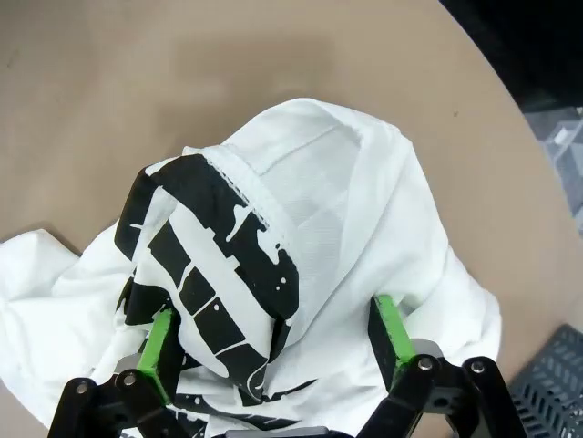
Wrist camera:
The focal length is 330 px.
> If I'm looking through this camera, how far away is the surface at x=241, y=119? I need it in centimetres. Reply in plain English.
I'd say 15.8 cm.
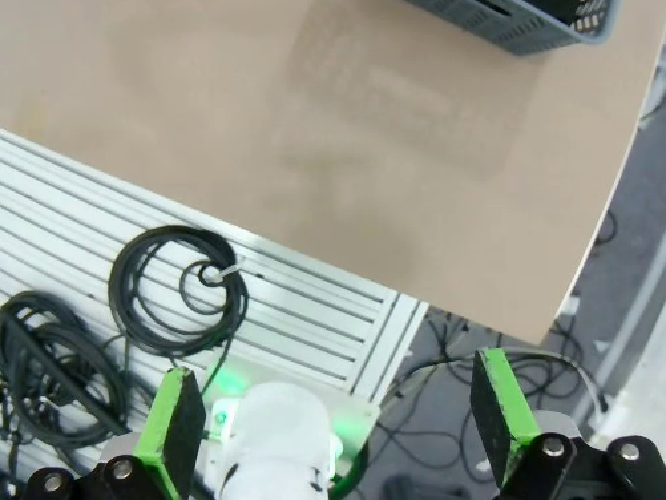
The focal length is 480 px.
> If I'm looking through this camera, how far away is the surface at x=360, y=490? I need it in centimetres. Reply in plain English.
I'd say 156.0 cm.
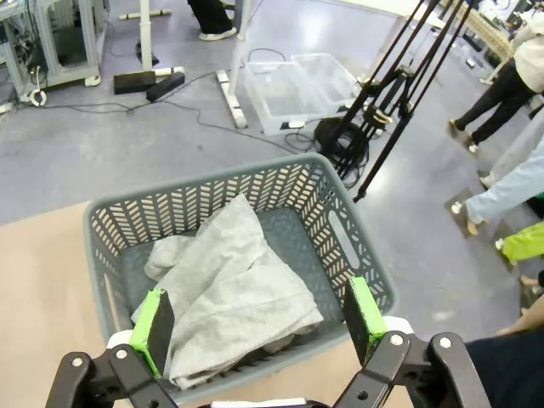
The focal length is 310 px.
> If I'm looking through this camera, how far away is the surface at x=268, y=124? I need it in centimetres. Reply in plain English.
I'd say 170.1 cm.
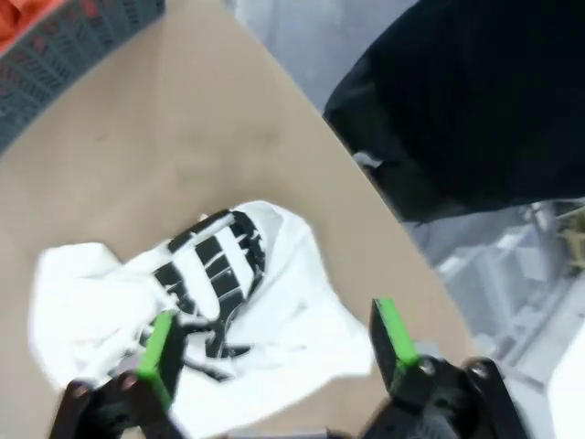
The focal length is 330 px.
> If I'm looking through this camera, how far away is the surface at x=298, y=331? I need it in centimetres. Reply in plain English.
I'd say 28.0 cm.
